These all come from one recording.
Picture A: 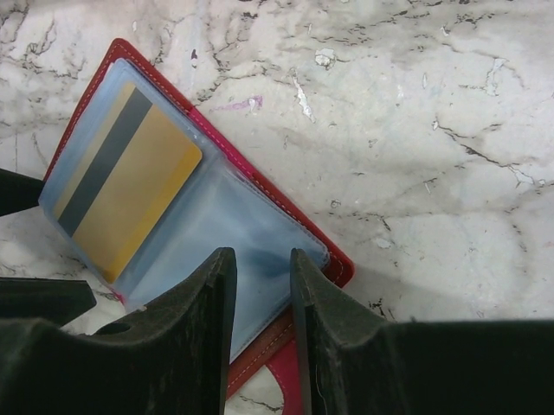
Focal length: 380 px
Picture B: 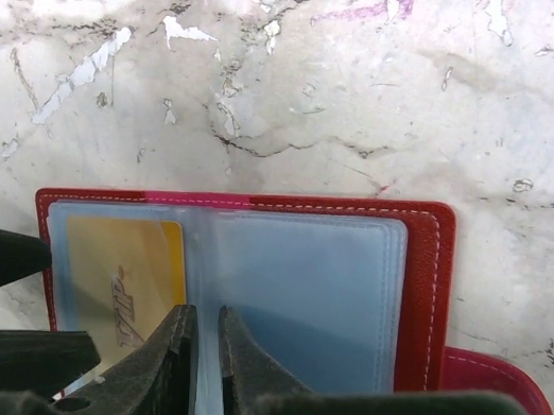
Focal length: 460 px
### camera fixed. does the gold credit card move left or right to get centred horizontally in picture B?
right

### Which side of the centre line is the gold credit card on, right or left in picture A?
left

